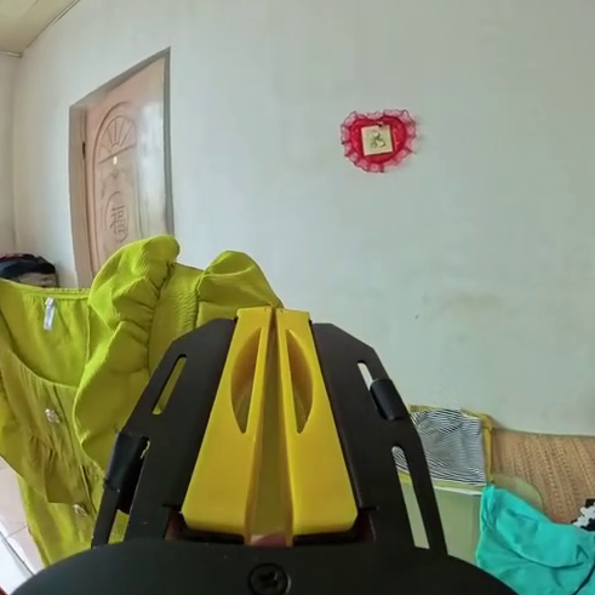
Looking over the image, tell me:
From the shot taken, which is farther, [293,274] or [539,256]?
[293,274]

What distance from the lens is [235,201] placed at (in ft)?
7.238

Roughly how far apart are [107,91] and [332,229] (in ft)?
7.805

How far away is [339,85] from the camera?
1.786 metres

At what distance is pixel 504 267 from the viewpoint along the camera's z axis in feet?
5.448

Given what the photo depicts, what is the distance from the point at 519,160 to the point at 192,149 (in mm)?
2091

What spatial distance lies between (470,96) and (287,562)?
208.6 centimetres

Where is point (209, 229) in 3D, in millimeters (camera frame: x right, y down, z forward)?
(-623, -487, 2331)

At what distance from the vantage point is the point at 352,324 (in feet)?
6.755

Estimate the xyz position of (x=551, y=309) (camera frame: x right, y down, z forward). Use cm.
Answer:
(141.5, 4.4, 158.9)

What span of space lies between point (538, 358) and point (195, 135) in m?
2.648

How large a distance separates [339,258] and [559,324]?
4.405 feet

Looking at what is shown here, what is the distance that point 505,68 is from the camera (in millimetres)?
1395

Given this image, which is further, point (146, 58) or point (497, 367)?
point (146, 58)

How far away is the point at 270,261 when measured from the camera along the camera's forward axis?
2.189m

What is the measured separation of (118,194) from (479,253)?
9.288 ft

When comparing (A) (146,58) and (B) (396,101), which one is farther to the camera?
(A) (146,58)

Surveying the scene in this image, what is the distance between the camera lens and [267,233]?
2.170m

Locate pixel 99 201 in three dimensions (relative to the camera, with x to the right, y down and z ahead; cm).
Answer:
(-182.4, -92.2, 276.7)

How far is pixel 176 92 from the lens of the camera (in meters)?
2.209

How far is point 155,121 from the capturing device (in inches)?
92.88
